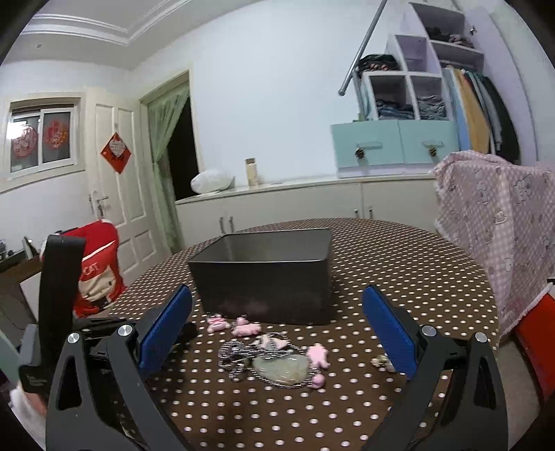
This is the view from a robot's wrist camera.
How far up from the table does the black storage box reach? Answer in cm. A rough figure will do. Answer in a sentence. In this pose, the height of the black storage box is 7 cm.
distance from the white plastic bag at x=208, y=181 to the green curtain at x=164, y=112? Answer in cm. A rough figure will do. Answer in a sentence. The real-world distance between the white plastic bag at x=208, y=181 and the green curtain at x=164, y=112 is approximately 122 cm.
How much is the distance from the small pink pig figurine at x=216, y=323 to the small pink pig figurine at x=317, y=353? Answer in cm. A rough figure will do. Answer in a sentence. The distance separating the small pink pig figurine at x=216, y=323 and the small pink pig figurine at x=317, y=353 is roughly 10 cm.
